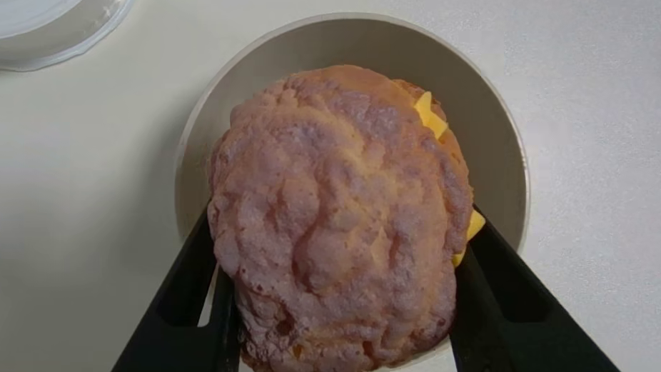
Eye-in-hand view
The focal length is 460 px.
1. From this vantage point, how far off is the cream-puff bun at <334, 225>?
7.7cm
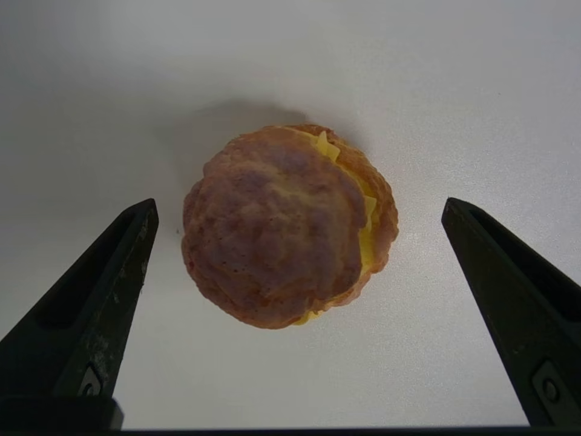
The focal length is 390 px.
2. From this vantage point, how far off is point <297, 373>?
19.6cm
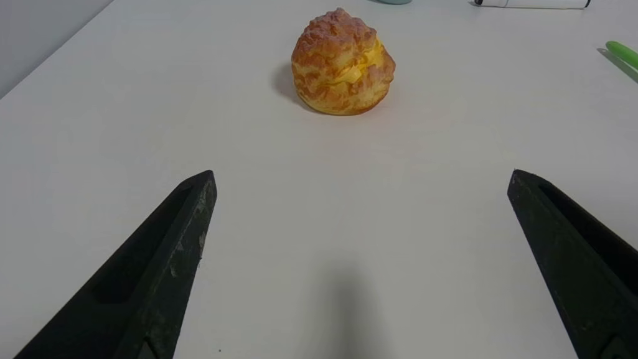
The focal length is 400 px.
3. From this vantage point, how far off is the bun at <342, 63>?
27.7cm
